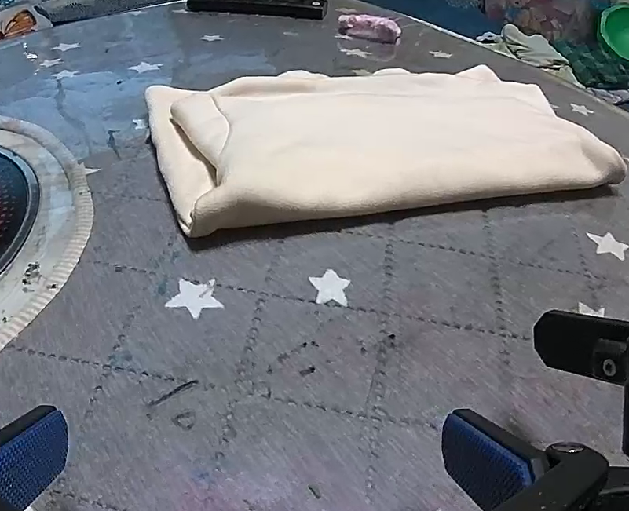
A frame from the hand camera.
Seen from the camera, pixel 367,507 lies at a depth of 0.171 m.
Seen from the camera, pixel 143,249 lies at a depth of 0.267 m.
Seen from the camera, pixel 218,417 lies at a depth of 0.195 m.
